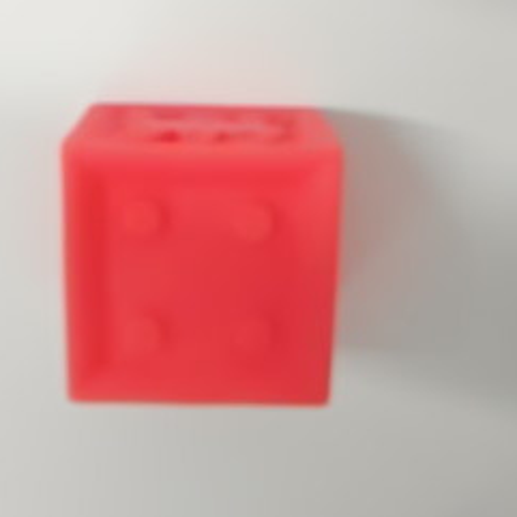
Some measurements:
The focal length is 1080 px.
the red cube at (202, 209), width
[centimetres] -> Approximately 5.3 centimetres.
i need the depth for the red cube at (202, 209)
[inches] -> About 8.3 inches.
